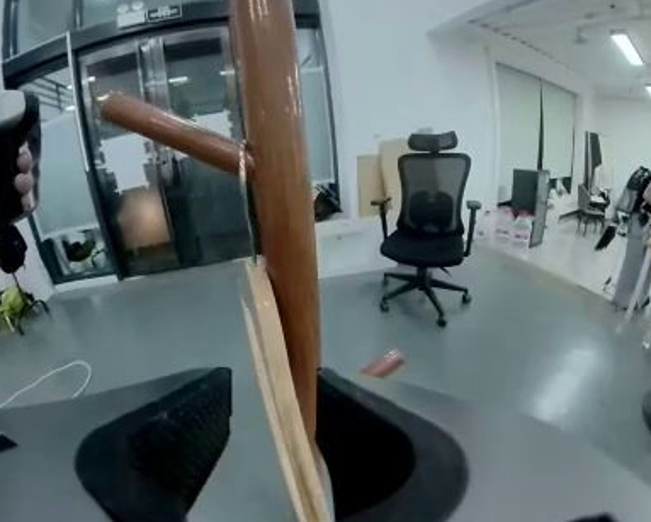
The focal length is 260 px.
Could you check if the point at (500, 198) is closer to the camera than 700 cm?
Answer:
Yes
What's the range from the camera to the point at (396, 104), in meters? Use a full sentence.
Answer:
The distance between the lens and the point at (396, 104) is 2.565 m.
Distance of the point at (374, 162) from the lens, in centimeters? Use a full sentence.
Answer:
Along the camera's viewing axis, the point at (374, 162) is 268.4 cm out.
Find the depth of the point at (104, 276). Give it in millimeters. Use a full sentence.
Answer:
From where the picture was taken, the point at (104, 276) is about 2335 mm away.
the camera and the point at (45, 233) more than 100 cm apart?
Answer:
Yes
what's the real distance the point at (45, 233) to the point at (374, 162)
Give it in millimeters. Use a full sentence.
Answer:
Measured in 3D, the distance from the point at (45, 233) to the point at (374, 162) is 3923 mm.
